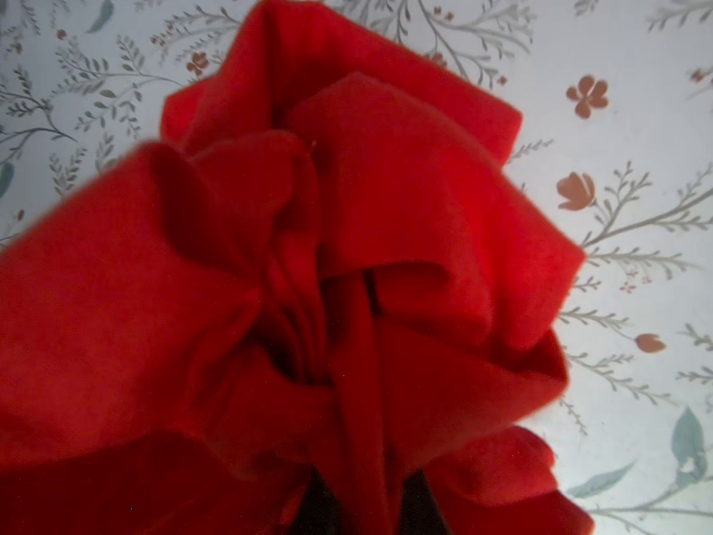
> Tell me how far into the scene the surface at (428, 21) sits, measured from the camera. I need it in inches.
Approximately 5.9 inches.
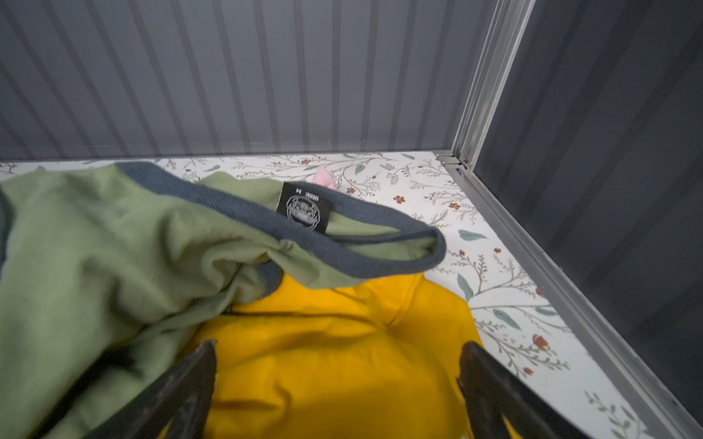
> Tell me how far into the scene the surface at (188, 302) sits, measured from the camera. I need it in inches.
Approximately 4.7 inches.
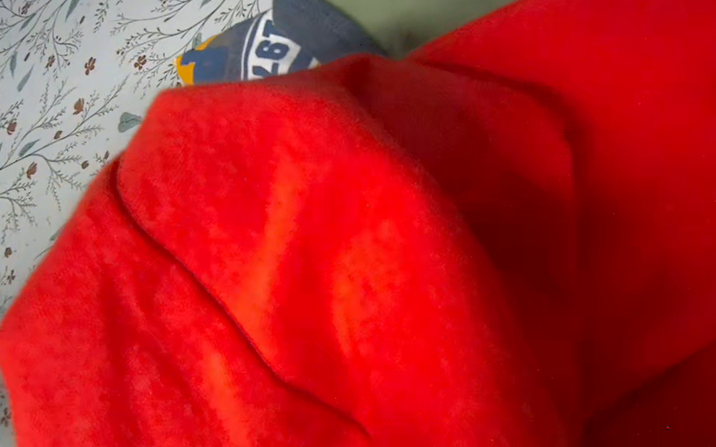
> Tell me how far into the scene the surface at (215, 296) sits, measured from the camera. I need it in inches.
Approximately 3.6 inches.
